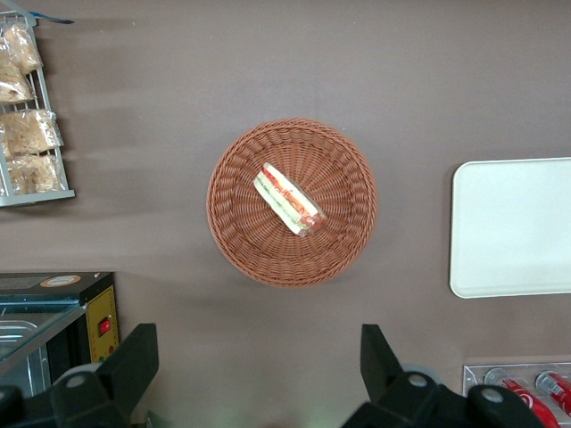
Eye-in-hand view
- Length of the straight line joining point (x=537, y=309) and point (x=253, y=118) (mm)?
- roughly 647 mm
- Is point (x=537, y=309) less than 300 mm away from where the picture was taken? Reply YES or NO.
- NO
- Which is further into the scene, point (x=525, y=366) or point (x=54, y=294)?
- point (x=525, y=366)
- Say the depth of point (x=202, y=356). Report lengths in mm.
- roughly 662 mm
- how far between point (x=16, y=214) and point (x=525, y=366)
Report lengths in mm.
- roughly 1000 mm
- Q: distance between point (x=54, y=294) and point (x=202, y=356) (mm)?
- roughly 277 mm
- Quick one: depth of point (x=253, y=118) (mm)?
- roughly 597 mm
